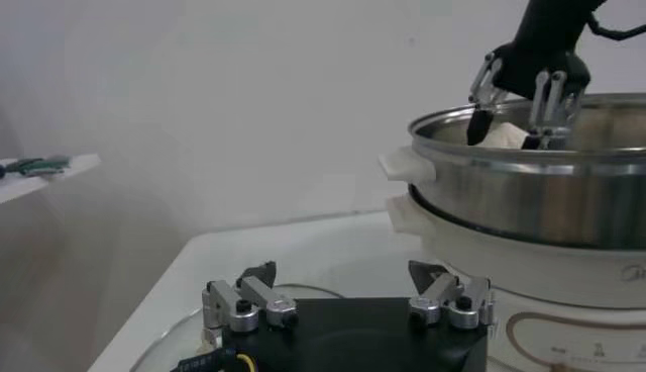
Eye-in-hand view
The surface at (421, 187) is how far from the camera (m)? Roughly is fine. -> 0.34 m
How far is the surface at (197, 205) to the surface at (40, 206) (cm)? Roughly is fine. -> 33 cm
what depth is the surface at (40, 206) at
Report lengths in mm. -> 692 mm
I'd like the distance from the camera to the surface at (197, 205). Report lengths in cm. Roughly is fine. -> 70 cm
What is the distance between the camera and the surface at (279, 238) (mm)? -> 643 mm
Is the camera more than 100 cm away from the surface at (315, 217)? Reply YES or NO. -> NO
